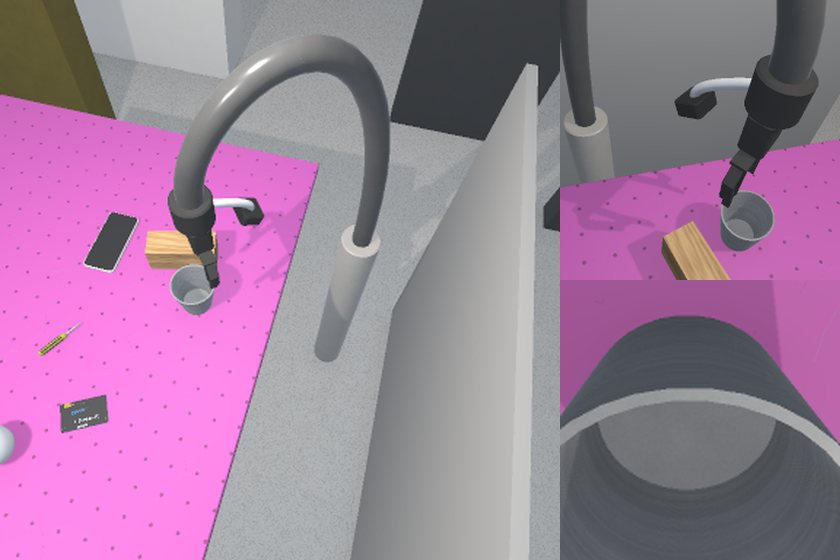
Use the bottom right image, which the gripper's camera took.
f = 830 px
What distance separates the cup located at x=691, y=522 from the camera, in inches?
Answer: The camera is 10.4 in from the cup located at x=691, y=522.
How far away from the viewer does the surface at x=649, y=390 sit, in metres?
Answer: 0.176 m, roughly.
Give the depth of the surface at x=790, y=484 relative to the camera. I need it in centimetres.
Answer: Roughly 24.7 cm from the viewpoint.
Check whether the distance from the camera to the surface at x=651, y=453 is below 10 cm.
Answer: no
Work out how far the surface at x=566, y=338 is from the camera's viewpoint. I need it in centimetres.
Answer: Around 25.4 cm.
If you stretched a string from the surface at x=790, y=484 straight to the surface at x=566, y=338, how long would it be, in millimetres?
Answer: My estimate is 81 mm.
